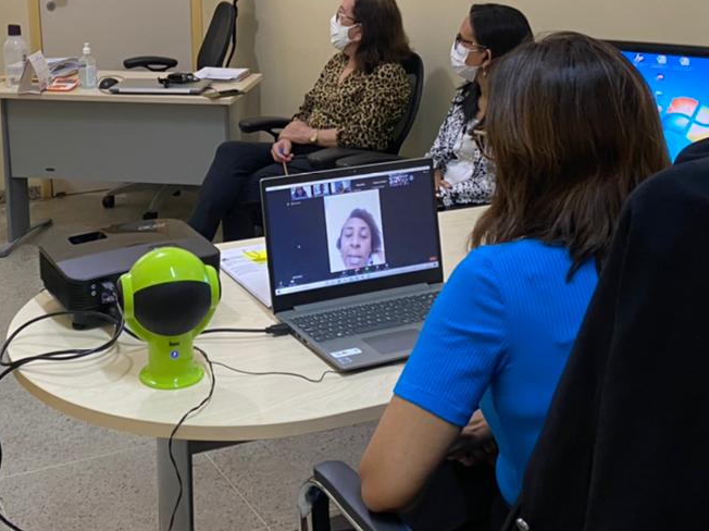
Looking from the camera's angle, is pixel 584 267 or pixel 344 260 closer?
pixel 584 267

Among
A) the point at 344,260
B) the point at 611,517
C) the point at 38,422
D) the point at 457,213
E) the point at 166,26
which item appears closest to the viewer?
the point at 611,517

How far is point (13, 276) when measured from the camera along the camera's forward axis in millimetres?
3860

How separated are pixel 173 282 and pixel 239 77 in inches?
116

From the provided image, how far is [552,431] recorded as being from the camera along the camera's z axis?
867 mm

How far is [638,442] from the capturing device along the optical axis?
2.49 feet

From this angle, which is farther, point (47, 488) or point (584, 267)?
point (47, 488)

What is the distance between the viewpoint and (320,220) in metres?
1.63

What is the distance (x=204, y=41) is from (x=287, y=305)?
318 centimetres

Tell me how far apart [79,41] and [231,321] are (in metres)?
3.65

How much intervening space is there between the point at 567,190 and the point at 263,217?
545 millimetres

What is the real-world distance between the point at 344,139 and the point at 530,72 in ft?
7.43

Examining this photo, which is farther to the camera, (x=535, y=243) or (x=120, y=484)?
(x=120, y=484)

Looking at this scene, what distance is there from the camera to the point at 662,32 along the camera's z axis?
2.57 metres

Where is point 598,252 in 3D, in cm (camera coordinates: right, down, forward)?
(29, -2, 118)

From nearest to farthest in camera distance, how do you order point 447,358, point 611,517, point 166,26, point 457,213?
point 611,517, point 447,358, point 457,213, point 166,26

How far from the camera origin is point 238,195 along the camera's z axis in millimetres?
3537

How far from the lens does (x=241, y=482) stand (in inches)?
98.7

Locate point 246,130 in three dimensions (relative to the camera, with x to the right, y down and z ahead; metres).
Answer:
(-0.43, -0.54, 3.70)

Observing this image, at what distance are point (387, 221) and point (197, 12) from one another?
3.70m

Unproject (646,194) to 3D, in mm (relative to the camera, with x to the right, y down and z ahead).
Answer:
(220, -56, 736)

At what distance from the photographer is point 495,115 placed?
1.25 m

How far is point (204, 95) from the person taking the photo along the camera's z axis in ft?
12.5
